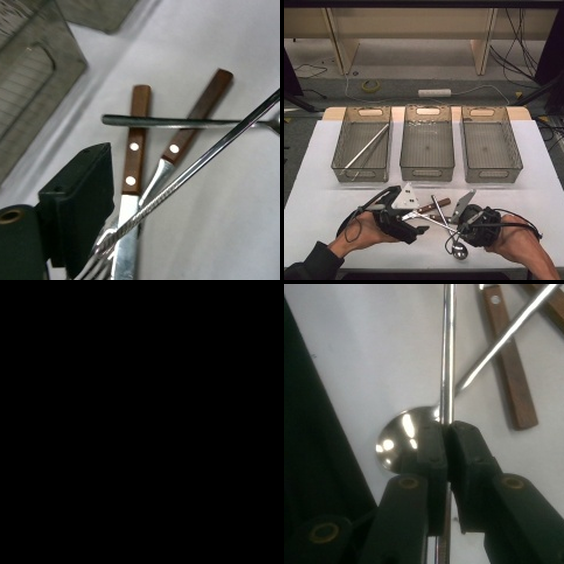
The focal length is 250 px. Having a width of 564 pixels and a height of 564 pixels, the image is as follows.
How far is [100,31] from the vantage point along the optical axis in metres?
0.278

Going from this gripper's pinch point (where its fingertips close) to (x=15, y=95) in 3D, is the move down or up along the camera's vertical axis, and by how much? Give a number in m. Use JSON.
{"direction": "up", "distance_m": 0.039}

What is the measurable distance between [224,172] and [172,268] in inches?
3.06

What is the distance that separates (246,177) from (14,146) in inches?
7.18

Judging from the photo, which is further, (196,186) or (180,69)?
(180,69)

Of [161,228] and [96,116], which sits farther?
[96,116]

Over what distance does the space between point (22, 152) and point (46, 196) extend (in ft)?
0.558

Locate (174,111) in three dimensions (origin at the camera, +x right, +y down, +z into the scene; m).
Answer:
(0.030, -0.025, 0.218)

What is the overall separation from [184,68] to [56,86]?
11.6 centimetres

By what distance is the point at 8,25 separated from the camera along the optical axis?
0.902 ft

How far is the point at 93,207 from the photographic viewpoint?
0.083 meters

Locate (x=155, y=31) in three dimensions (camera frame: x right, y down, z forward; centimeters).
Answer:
(1.7, -11.4, 26.4)

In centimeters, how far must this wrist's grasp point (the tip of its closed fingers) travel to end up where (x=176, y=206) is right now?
8.5

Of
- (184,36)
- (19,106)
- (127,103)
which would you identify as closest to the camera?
(19,106)

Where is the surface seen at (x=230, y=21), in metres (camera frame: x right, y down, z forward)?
(0.094, -0.124, 0.251)

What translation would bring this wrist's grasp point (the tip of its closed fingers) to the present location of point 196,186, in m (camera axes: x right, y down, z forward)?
(0.015, 0.028, 0.077)

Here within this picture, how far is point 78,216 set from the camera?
0.072m

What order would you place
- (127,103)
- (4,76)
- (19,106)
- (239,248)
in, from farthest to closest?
(127,103), (19,106), (4,76), (239,248)

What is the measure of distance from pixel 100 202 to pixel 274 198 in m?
0.139

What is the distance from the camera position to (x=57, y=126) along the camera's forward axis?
0.235 meters

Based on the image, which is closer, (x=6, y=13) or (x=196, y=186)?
(x=196, y=186)

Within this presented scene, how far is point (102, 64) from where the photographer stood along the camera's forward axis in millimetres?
257

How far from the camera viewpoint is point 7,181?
0.725 feet

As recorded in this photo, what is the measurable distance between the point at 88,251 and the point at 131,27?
0.248 m

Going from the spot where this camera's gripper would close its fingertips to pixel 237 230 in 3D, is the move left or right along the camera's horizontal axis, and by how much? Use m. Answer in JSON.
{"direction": "right", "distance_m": 0.040}

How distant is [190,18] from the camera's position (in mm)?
263

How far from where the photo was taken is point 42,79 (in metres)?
0.213
